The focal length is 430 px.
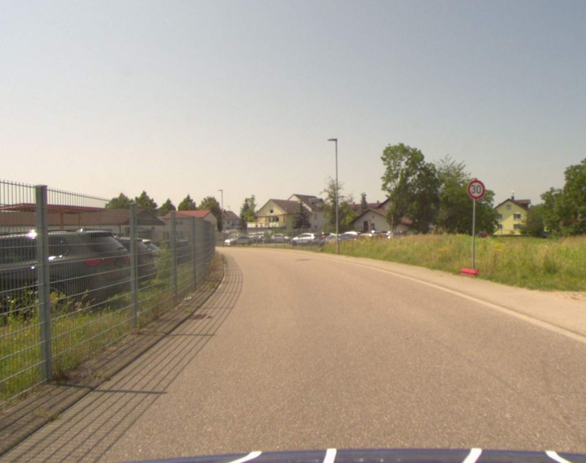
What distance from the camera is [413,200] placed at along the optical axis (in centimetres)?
7320

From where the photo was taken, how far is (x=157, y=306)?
822 cm

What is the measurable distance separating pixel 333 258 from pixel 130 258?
18.7 meters

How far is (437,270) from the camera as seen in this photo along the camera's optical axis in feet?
48.1

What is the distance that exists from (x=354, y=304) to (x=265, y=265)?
12.9m

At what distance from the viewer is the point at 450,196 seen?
65.0 meters

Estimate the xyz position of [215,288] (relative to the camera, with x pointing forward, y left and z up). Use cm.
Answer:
(1318, 226, -172)

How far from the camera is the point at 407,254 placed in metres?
19.6

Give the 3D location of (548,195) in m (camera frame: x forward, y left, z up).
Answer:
(56.80, -35.81, 4.98)

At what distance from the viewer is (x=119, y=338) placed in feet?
22.1

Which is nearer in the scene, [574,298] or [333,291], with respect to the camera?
[574,298]

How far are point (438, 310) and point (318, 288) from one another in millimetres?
4573

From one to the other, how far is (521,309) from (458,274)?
5162 mm

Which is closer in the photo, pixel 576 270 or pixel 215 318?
pixel 215 318

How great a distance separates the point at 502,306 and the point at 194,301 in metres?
7.30

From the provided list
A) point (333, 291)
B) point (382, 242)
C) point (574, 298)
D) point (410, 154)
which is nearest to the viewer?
point (574, 298)

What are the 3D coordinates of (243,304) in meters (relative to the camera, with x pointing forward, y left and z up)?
(10.54, 1.15, -1.79)

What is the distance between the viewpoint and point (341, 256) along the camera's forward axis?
1042 inches

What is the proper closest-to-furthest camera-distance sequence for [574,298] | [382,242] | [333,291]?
[574,298]
[333,291]
[382,242]

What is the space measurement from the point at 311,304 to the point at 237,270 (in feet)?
33.1

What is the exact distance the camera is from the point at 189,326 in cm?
833

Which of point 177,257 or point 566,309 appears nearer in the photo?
point 566,309

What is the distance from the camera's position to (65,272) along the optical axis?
521 cm
